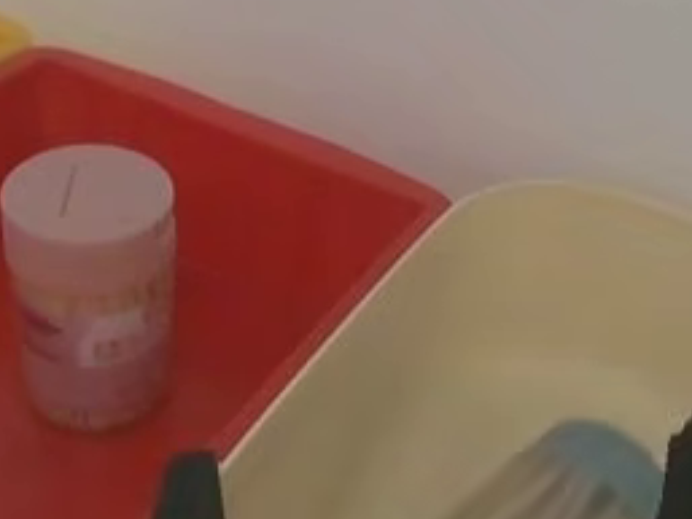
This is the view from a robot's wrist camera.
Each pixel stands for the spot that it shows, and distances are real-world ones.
direct distance the spot at pixel (580, 90)–the spot at pixel (270, 251): 5.1 in.
camera-to-spot at pixel (434, 474) distance: 13.4 in.
depth reading for the spot at pixel (580, 90): 15.2 in.
